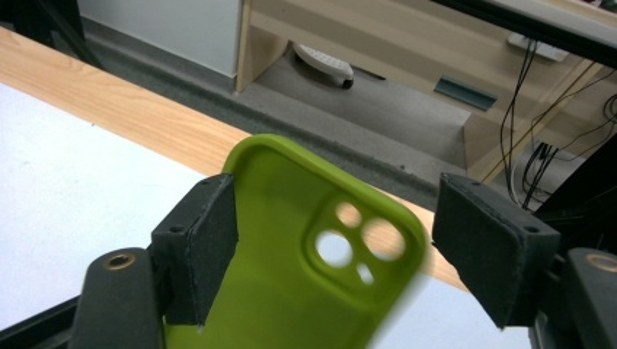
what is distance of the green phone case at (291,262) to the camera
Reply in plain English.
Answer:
Approximately 12.7 cm.
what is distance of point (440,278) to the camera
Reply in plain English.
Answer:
Approximately 27.1 cm.
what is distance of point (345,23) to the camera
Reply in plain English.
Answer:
Approximately 115.0 cm.
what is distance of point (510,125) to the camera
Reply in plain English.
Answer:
Approximately 116.7 cm.
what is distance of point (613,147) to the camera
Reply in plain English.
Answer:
Approximately 83.5 cm.
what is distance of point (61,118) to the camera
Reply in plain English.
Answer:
Approximately 27.9 cm.
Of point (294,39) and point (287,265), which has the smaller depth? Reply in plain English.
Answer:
Closer: point (287,265)
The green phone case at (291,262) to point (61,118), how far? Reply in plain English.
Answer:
~27.5 cm
